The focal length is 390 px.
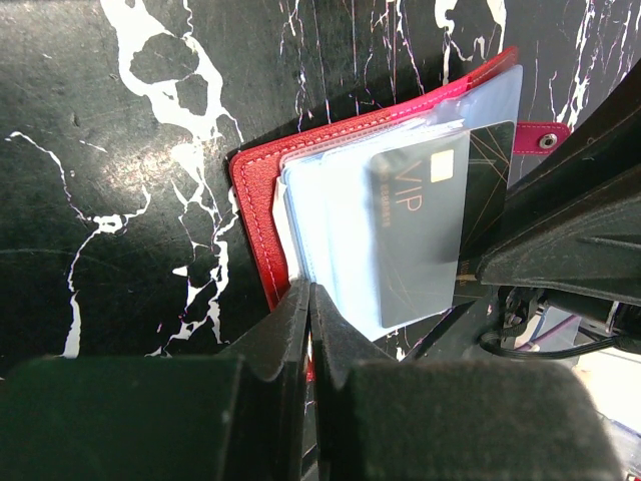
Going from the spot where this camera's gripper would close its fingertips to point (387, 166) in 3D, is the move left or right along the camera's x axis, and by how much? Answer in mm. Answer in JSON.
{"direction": "right", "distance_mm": 27}

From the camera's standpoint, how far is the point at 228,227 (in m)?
0.124

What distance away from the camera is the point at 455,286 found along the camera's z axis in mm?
173

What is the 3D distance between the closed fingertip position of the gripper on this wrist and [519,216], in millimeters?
92

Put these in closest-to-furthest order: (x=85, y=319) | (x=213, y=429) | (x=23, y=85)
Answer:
1. (x=213, y=429)
2. (x=23, y=85)
3. (x=85, y=319)

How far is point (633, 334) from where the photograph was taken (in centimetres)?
30.7

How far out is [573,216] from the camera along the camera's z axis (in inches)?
5.24

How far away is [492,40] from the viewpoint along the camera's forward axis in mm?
197

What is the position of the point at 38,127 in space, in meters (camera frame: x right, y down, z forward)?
(-0.060, -0.025, 0.084)

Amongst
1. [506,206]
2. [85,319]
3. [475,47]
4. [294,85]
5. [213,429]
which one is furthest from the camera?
[475,47]

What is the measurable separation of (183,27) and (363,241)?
0.292 feet

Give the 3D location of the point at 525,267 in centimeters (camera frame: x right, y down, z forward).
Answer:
(7.9, 0.9, 14.5)

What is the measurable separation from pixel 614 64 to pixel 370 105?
33.3cm

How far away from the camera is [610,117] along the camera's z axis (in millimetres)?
144

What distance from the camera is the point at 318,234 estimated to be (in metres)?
0.138

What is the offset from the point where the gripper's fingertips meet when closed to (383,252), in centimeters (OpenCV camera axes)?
(2.9, -1.5, 0.3)

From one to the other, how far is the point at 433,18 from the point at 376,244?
3.85 inches

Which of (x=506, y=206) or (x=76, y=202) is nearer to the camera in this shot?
(x=76, y=202)

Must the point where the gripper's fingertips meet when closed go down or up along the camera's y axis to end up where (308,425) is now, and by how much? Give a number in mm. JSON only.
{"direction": "down", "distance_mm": 24}

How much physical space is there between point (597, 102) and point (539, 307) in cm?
19.6

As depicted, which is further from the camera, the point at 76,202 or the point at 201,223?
the point at 201,223

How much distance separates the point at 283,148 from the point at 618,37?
1.216 feet

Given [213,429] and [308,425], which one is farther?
[308,425]

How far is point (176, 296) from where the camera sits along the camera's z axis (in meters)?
0.119

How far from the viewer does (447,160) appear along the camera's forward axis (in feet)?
0.452

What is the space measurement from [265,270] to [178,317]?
3.2cm

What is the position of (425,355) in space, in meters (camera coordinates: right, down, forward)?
(0.076, 0.075, 0.265)
